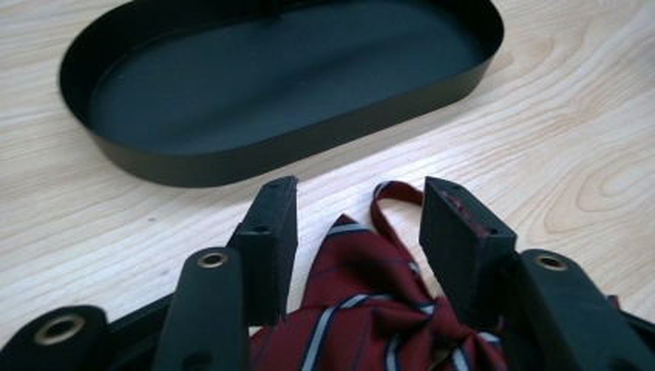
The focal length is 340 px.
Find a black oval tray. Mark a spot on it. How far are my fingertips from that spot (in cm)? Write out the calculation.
Where the fingertips would meet: at (356, 208), depth ~ 11.4 cm
Black oval tray: at (217, 88), depth ~ 22.6 cm
Forward = object depth - fingertip depth = 22.6 - 11.4 = 11.2 cm
Right of the fingertips ~ -8.4 cm
Down from the fingertips ~ -7.3 cm
Total distance = sqrt(forward**2 + right**2 + down**2) = sqrt(11.2**2 + (-8.4)**2 + (-7.3)**2) = 15.8 cm
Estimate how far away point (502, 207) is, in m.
0.192
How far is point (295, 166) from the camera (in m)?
0.198
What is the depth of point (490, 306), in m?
0.075
